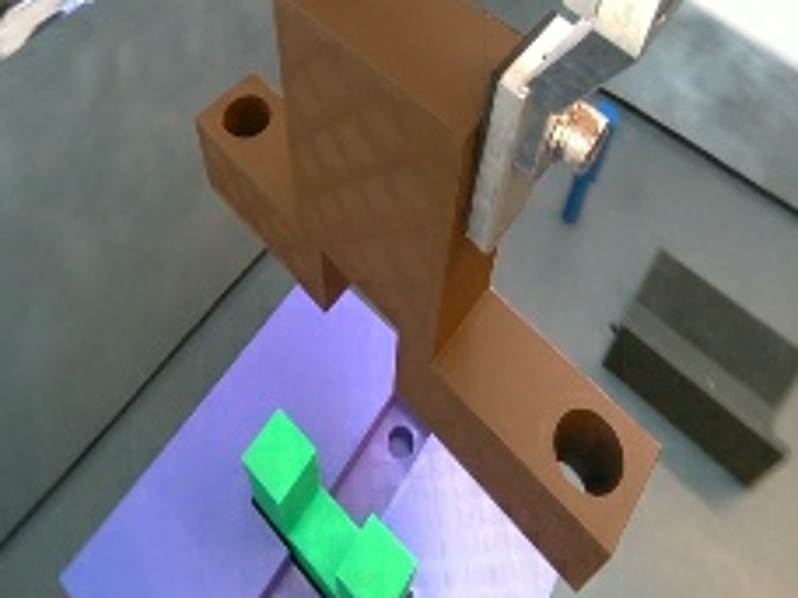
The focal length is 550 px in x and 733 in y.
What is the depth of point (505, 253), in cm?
50.4
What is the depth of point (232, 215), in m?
0.479
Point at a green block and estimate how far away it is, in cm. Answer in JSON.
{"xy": [376, 578], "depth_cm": 27.5}
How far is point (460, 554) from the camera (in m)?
0.332
